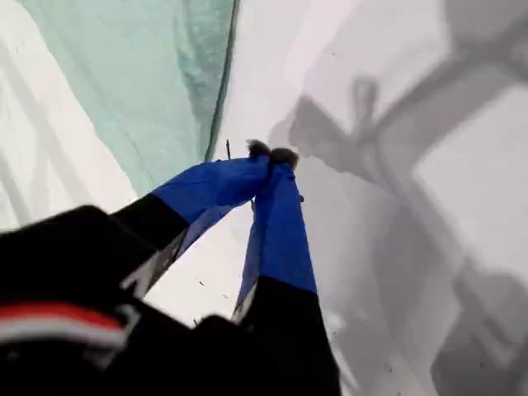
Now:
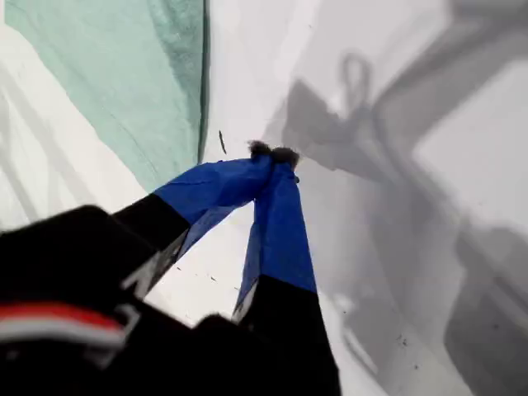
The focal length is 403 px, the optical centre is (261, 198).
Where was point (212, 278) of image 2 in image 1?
[203, 285]
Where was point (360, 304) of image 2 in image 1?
[351, 327]
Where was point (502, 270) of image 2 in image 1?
[494, 313]
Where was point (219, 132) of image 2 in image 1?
[227, 141]
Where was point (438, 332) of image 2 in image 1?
[426, 363]
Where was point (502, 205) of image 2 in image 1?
[502, 254]
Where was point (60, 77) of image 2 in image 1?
[63, 65]
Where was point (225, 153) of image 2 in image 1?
hidden
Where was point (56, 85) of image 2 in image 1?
[58, 71]
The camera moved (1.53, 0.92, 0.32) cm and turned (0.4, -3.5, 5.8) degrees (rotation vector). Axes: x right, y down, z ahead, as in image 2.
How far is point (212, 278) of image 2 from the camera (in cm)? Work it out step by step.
Same point in image 1: (203, 285)
Lens distortion: small
With the camera's turn undone = (203, 285) rotated by (-0.4, 3.5, -5.8) degrees = (237, 292)
Disparity in x = 237 - 212 = 25 px
Pixels from centre = 237 - 261 = -24 px
Depth = (focal length * move right - pixels from centre * move ahead) / disparity = (403 * 1.53 - (-24) * 0.32) / 25 = (616.59 - (-7.68)) / 25 = 624.27 / 25 = 25.0 cm
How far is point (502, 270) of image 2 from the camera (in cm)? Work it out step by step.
Same point in image 1: (494, 313)
Lens distortion: small
With the camera's turn undone = (494, 313) rotated by (-0.4, 3.5, -5.8) degrees = (540, 294)
Disparity in x = 540 - 502 = 38 px
Pixels from centre = 540 - 261 = 279 px
Depth = (focal length * move right - pixels from centre * move ahead) / disparity = (403 * 1.53 - 279 * 0.32) / 38 = (616.59 - 89.28) / 38 = 527.31 / 38 = 13.9 cm
